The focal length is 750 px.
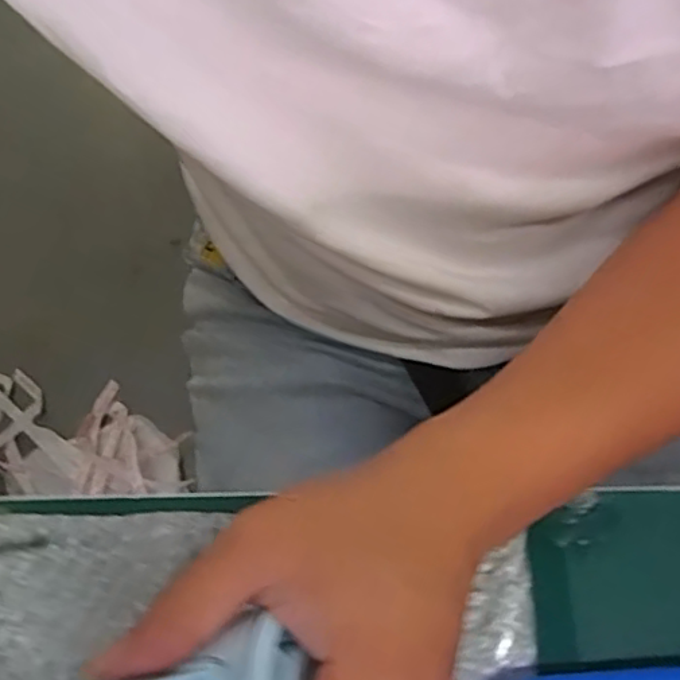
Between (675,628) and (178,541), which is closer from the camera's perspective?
(178,541)

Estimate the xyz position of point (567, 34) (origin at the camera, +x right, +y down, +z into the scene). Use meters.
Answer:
(0.067, -0.090, 0.235)

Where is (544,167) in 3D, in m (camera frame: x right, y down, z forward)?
(0.084, -0.071, 0.324)

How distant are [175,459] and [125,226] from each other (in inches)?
15.82

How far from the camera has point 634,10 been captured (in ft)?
0.734

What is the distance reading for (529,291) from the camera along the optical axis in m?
0.371

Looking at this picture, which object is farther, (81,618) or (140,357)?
(140,357)

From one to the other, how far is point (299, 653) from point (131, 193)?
42.22 inches

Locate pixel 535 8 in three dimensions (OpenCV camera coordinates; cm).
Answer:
(5.6, -9.6, 23.0)

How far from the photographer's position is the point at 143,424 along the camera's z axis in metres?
1.043

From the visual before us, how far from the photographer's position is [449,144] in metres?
0.311

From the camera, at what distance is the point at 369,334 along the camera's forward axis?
424 millimetres

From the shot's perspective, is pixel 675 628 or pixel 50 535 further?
pixel 675 628

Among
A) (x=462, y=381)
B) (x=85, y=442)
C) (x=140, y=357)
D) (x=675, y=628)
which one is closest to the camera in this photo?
(x=462, y=381)

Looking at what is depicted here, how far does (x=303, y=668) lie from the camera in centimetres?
21.5

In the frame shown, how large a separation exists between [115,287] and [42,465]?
307 mm

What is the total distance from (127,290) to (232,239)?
817mm

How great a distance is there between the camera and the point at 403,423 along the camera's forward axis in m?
0.450

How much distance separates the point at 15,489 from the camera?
1018mm

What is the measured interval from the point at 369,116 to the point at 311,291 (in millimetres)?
131

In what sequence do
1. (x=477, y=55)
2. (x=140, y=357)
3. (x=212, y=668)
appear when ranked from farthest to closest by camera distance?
(x=140, y=357)
(x=477, y=55)
(x=212, y=668)

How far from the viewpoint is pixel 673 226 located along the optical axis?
1.008 ft

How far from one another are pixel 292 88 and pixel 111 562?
19.0 cm
